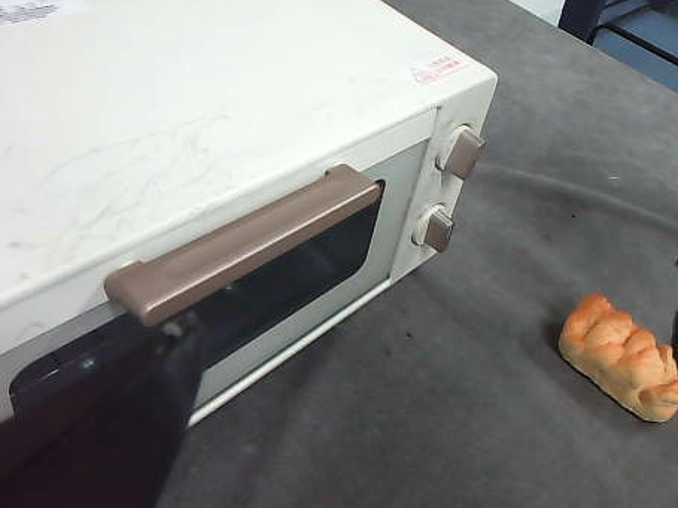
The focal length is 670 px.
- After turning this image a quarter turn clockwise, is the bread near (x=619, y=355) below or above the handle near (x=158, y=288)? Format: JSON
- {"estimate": "below"}
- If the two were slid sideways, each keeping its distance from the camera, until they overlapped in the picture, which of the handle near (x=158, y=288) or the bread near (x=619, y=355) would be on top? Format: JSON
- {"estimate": "the handle"}
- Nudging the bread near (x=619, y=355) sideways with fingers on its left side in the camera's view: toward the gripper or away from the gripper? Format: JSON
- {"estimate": "away from the gripper"}
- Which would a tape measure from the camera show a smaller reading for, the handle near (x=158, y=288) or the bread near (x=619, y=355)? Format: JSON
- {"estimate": "the handle"}
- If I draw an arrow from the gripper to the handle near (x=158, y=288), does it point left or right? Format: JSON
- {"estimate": "left"}
